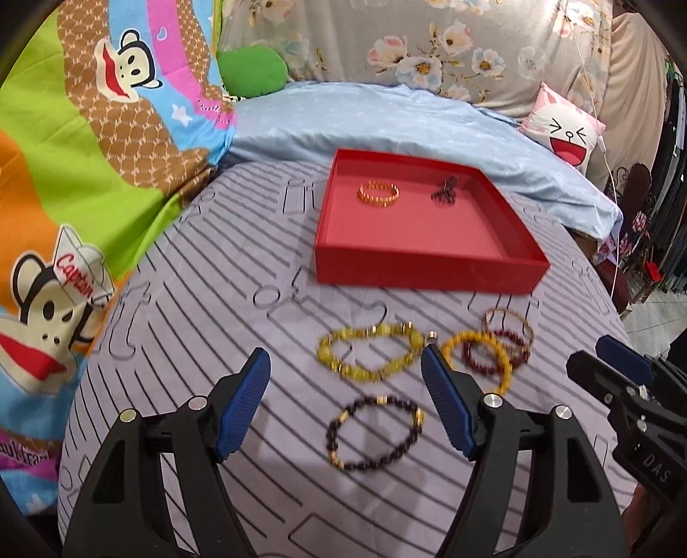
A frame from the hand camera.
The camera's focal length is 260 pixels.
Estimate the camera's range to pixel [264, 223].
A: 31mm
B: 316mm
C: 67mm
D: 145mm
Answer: B: 316mm
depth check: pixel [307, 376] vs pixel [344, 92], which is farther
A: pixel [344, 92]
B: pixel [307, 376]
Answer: A: pixel [344, 92]
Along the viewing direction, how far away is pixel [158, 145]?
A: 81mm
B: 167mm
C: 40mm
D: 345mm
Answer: D: 345mm
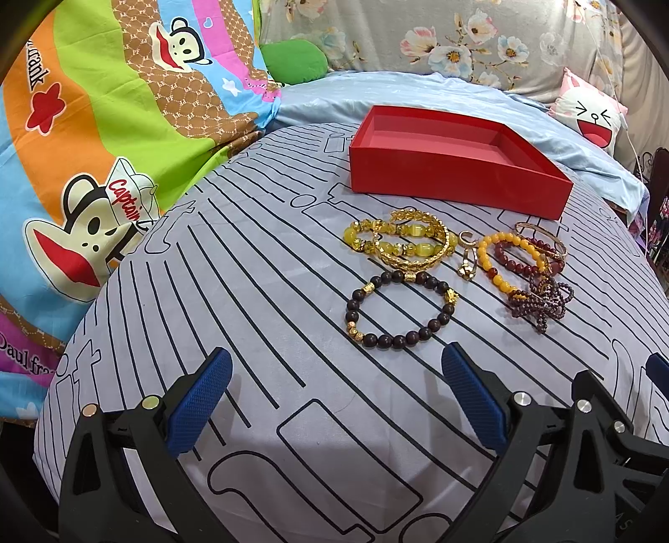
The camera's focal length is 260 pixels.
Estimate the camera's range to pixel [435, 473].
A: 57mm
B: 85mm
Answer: B: 85mm
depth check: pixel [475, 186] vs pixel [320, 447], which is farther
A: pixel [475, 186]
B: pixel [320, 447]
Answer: A: pixel [475, 186]
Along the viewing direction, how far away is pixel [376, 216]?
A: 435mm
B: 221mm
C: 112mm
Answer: B: 221mm
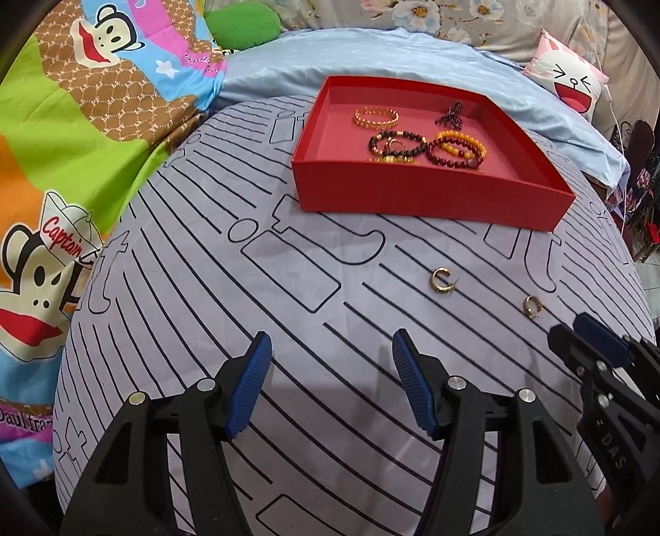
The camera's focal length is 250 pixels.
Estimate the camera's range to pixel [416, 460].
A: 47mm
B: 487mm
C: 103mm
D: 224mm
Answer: C: 103mm
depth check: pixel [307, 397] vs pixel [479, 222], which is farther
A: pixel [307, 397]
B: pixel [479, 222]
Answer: B: pixel [479, 222]
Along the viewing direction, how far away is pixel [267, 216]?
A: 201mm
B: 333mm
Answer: A: 201mm
